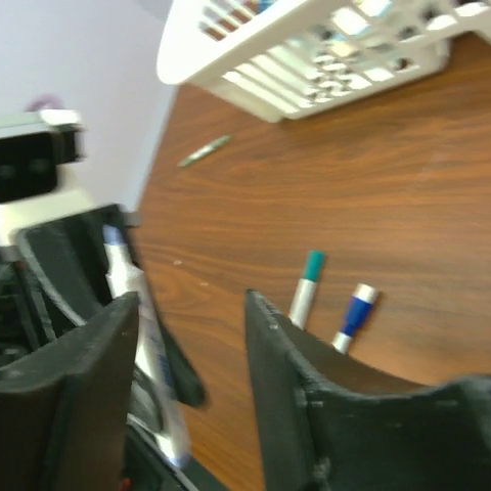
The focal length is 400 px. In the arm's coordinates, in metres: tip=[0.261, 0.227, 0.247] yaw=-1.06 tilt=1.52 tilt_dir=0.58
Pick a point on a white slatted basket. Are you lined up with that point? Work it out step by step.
White slatted basket: at (300, 58)
Going straight down, the gripper lands at: (468, 397)
Error right in the picture ≈ 0.007 m (measured in the arm's xy plane; from this camera angle, the point appears left of the landing spot)
Error up in the picture ≈ 0.284 m
Picture right, in the arm's axes = (cos(yaw), sin(yaw)) = (cos(-1.06), sin(-1.06)) = (0.489, -0.872)
Picture up, in the arm's axes = (-sin(yaw), cos(yaw)) = (0.872, 0.489)
Move = error right × picture right + error up × picture up = 0.007 × (0.489, -0.872) + 0.284 × (0.872, 0.489) = (0.251, 0.133) m
New position = tip + move = (0.261, 0.227) + (0.251, 0.133) = (0.512, 0.360) m
Length of the move = √(0.251² + 0.133²) = 0.284 m
Lined up (within 0.02 m)? 0.284 ≥ 0.02, so no
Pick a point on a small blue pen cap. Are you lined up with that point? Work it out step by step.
Small blue pen cap: at (315, 256)
Going straight down, the gripper lands at: (468, 397)
Error right in the picture ≈ -0.082 m
Error up in the picture ≈ 0.150 m
Picture right, in the arm's axes = (cos(yaw), sin(yaw)) = (cos(-1.06), sin(-1.06)) = (0.489, -0.872)
Picture up, in the arm's axes = (-sin(yaw), cos(yaw)) = (0.872, 0.489)
Move = error right × picture right + error up × picture up = -0.082 × (0.489, -0.872) + 0.150 × (0.872, 0.489) = (0.091, 0.145) m
New position = tip + move = (0.261, 0.227) + (0.091, 0.145) = (0.352, 0.372) m
Length of the move = √(0.091² + 0.145²) = 0.171 m
Lined up (within 0.02 m)? 0.171 ≥ 0.02, so no
